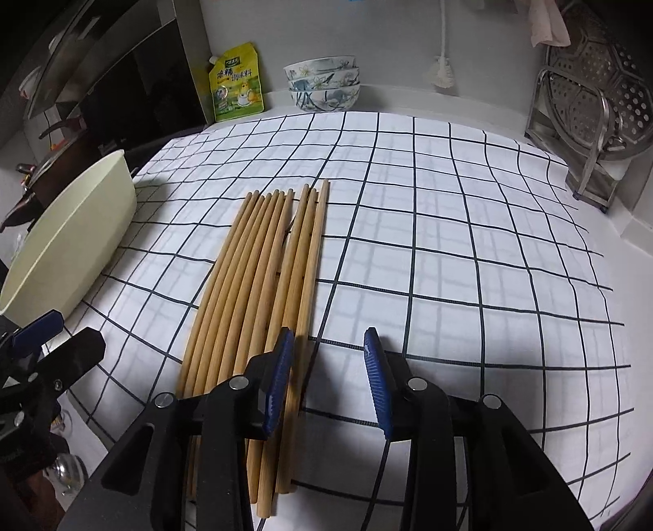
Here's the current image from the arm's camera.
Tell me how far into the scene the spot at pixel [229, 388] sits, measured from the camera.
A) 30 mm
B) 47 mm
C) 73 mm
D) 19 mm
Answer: C)
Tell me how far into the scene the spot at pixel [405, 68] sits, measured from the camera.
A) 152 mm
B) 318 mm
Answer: B)
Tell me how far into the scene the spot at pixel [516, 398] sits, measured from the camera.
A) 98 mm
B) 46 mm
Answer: A)
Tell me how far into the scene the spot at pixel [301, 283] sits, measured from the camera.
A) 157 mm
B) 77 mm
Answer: A)
